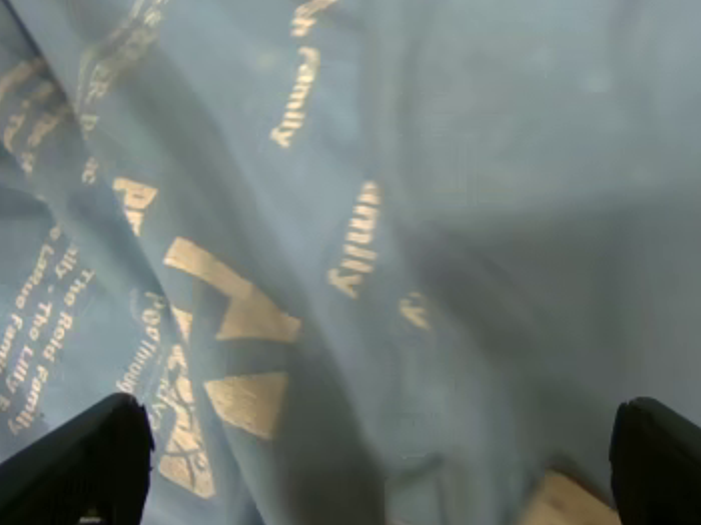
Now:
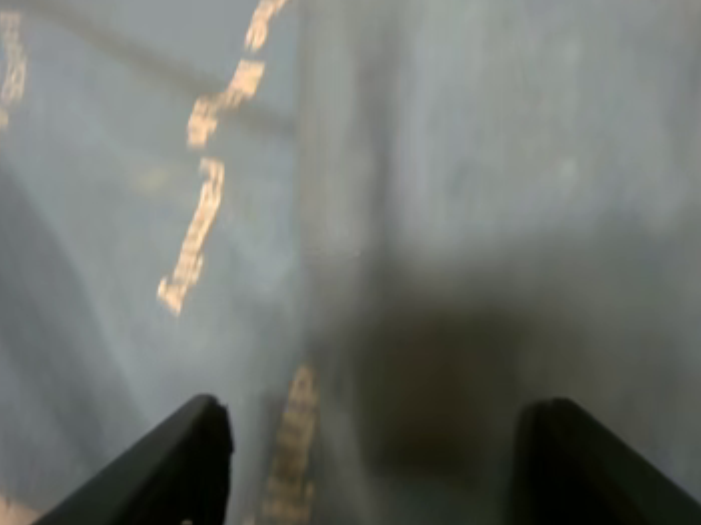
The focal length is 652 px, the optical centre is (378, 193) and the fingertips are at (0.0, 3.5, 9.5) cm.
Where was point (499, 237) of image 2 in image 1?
[496, 108]
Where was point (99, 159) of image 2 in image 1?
[229, 45]
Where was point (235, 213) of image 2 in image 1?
[322, 83]
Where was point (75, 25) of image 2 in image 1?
out of view
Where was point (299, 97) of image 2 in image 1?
[367, 4]
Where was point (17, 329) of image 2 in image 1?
[187, 153]
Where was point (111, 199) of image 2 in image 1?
[238, 73]
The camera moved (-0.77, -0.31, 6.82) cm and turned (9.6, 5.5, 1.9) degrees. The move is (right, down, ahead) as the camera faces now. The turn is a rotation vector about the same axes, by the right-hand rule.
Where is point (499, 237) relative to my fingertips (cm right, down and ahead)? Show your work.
In image 1: (496, 108)
Lens distortion: small
Corrected for the turn = (496, 108) rotated by (-9.6, -5.5, -1.9) degrees = (430, 215)
Parallax in x = 430 - 499 = -69 px
Pixels from centre = 430 - 378 = 52 px
Depth = (focal length · move right - pixels from centre · move ahead) / parallax = (652 · (-0.77) - 52 · 6.82) / (-69) = (-502.04 - 354.64) / (-69) = -856.68 / (-69) = 12.4 cm
Right of the camera = (x - centre x) · depth / focal length = (499 - 378) · 12.4 / 652 = 2.3 cm
Down from the camera = (y - centre y) · depth / focal length = (237 - 193) · 12.4 / 652 = 0.8 cm
From the fingertips = (right, down, depth) - fingertips = (2.3, 0.8, 12.4) - (0.0, 3.5, 9.5) = (2.3, -2.7, 2.9) cm
Between the fingers? no
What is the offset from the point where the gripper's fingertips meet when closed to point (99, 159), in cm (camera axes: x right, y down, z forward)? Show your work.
In image 1: (229, 45)
Lens distortion: small
Corrected for the turn = (229, 45) rotated by (-9.6, -5.5, -1.9) degrees = (163, 160)
Parallax in x = 163 - 99 = 64 px
Pixels from centre = 163 - 378 = -215 px
Depth = (focal length · move right - pixels from centre · move ahead) / parallax = (652 · (-0.77) - (-215) · 6.82) / 64 = (-502.04 - (-1466.3)) / 64 = 964.26 / 64 = 15.1 cm
Right of the camera = (x - centre x) · depth / focal length = (99 - 378) · 15.1 / 652 = -6.5 cm
Down from the camera = (y - centre y) · depth / focal length = (159 - 193) · 15.1 / 652 = -0.8 cm
From the fingertips = (right, down, depth) - fingertips = (-6.5, -0.8, 15.1) - (0.0, 3.5, 9.5) = (-6.5, -4.3, 5.6) cm
Between the fingers? no
